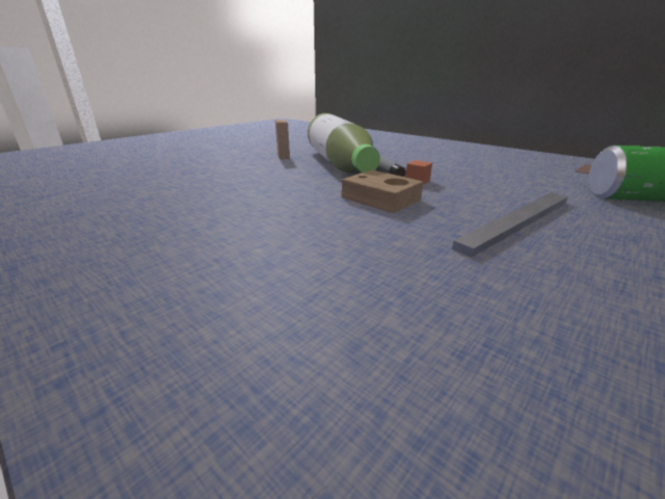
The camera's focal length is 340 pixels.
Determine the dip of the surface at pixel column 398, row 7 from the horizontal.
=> About 90 degrees.
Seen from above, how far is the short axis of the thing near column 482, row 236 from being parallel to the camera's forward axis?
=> About 39 degrees.
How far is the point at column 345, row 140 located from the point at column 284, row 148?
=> About 133 mm.
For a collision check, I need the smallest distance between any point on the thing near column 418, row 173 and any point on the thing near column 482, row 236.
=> About 114 mm.
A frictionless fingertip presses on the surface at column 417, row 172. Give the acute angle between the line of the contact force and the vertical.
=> About 90 degrees.
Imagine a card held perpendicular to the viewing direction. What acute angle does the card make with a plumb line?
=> About 28 degrees.
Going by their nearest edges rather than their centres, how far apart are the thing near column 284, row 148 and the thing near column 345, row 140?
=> About 34 mm.
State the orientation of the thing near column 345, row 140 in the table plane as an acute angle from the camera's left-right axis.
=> About 74 degrees.
